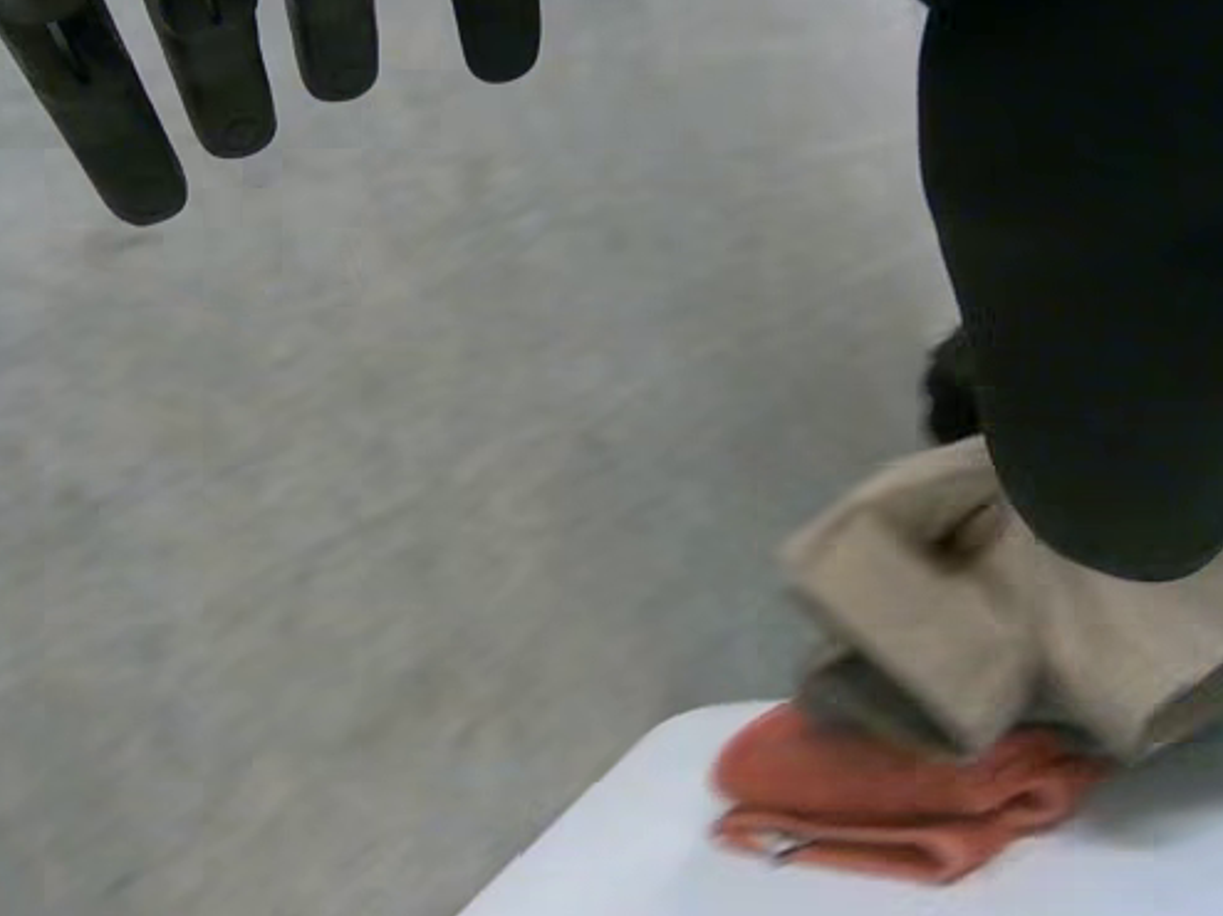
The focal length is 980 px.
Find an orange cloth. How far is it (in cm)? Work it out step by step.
Position in the image: (894, 786)
Endpoints: (710, 779), (1073, 814)
Span in pixels = √((1073 − 710)² + (814 − 779)²) = 365 px
True span ≈ 22.2 cm
Distance from the camera = focal length × true span / span in pixels = 980 × 22.2 / 365 = 59.6 cm
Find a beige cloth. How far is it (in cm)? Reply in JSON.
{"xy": [964, 602], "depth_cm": 53.0}
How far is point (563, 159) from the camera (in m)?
1.093
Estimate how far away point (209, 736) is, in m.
0.654
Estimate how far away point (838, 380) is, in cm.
138.5
